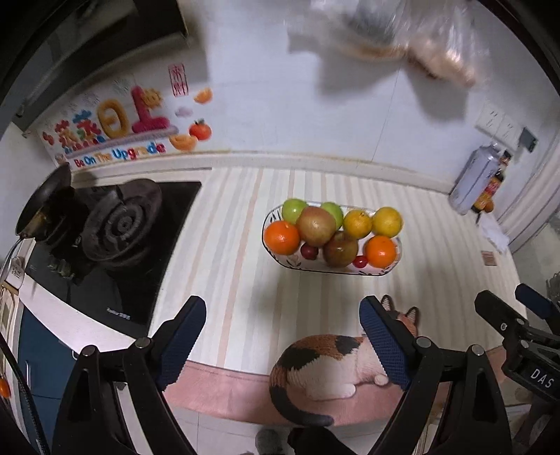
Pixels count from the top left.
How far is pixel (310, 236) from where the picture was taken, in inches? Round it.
14 inches
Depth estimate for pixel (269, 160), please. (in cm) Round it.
53 centimeters
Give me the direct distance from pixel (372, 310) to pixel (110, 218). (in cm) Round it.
59 centimeters
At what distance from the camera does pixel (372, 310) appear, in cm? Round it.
10 centimeters
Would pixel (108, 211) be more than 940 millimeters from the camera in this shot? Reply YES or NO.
NO
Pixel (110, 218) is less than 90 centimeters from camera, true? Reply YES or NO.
YES
